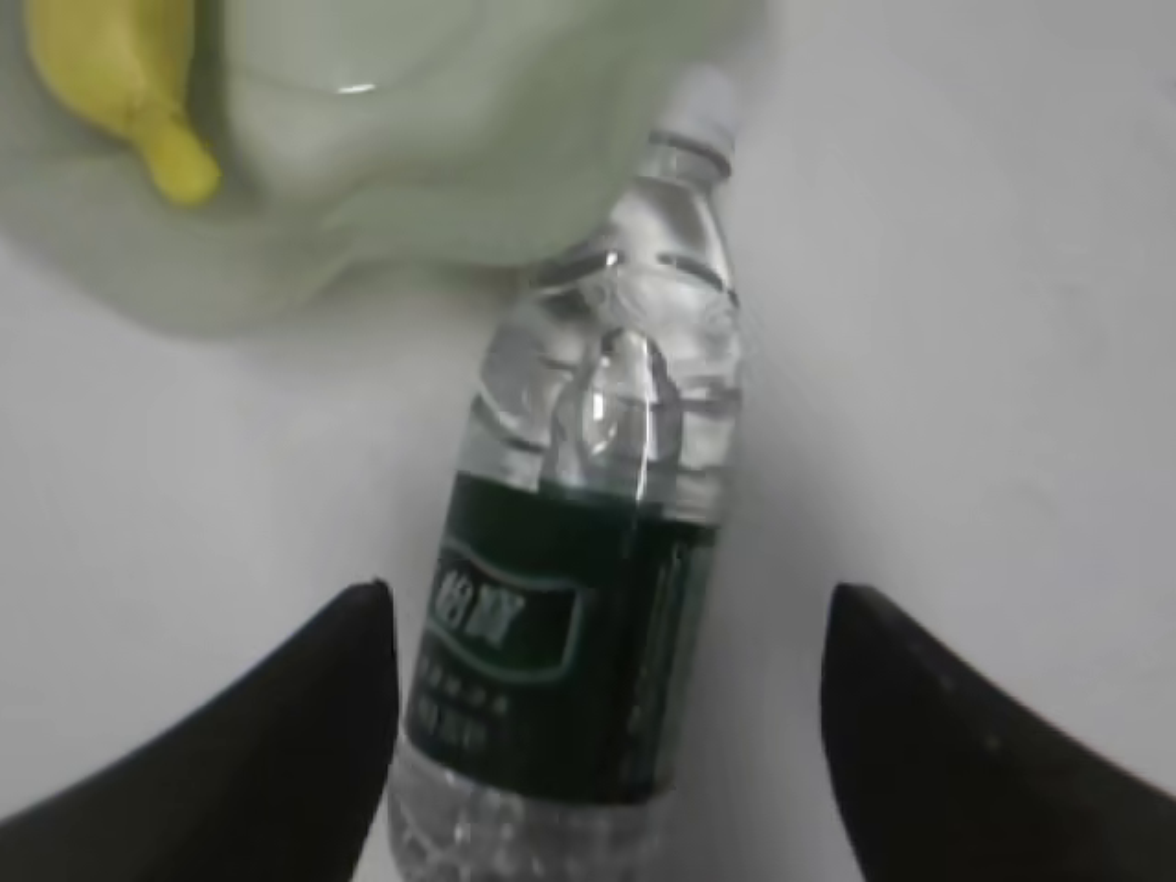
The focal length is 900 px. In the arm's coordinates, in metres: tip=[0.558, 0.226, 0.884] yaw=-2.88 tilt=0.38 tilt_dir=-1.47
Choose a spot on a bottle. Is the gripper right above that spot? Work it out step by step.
Bottle: pixel (533, 770)
Where the gripper would land: (586, 598)
Error right in the image ~ -0.010 m
Error up in the image ~ -0.032 m
Image right, in the arm's axes = (cos(yaw), sin(yaw)) = (cos(-2.88), sin(-2.88)) = (-0.966, -0.259)
Image up, in the arm's axes = (-sin(yaw), cos(yaw)) = (0.259, -0.966)
Move = error right * image right + error up * image up = -0.010 * (-0.966, -0.259) + (-0.032) * (0.259, -0.966) = (0.001, 0.034) m
Goal = tip + move = (0.558, 0.226) + (0.001, 0.034) = (0.559, 0.260) m
Distance to move = sqrt(0.001**2 + 0.034**2) = 0.034 m
Lined up (within 0.02 m)? 0.034 >= 0.02, so no
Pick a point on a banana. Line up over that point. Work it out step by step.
Banana: pixel (113, 59)
Where the gripper would land: (586, 598)
Error right in the image ~ -0.098 m
Error up in the image ~ 0.107 m
Image right, in the arm's axes = (cos(yaw), sin(yaw)) = (cos(-2.88), sin(-2.88)) = (-0.966, -0.259)
Image up, in the arm's axes = (-sin(yaw), cos(yaw)) = (0.259, -0.966)
Move = error right * image right + error up * image up = -0.098 * (-0.966, -0.259) + 0.107 * (0.259, -0.966) = (0.122, -0.078) m
Goal = tip + move = (0.558, 0.226) + (0.122, -0.078) = (0.680, 0.148) m
Distance to move = sqrt(0.122**2 + (-0.078)**2) = 0.145 m
Already lined up (within 0.02 m)? 0.145 >= 0.02, so no
